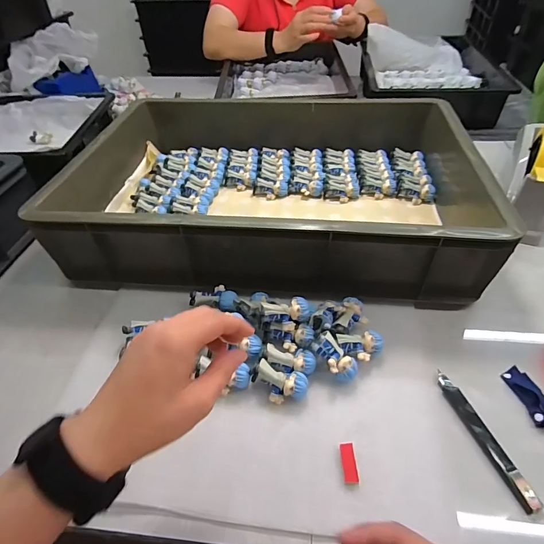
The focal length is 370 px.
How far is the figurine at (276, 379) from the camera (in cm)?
39.4
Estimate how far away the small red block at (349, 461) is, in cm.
34.7
